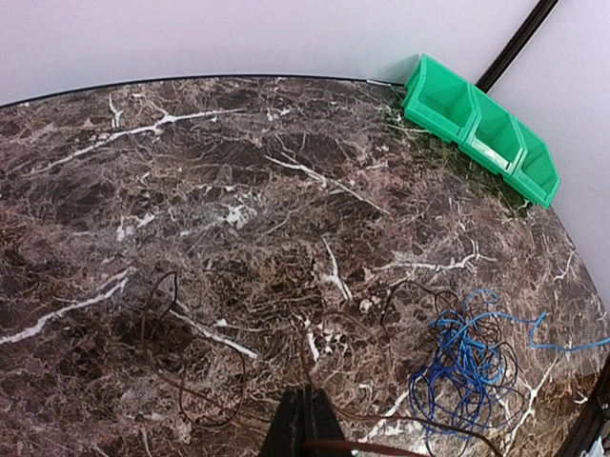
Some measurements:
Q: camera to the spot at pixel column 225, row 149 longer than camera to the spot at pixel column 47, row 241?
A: yes
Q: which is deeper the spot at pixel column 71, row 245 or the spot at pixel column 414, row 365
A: the spot at pixel column 414, row 365
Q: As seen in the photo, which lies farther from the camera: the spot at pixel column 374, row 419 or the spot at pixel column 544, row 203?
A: the spot at pixel column 544, row 203
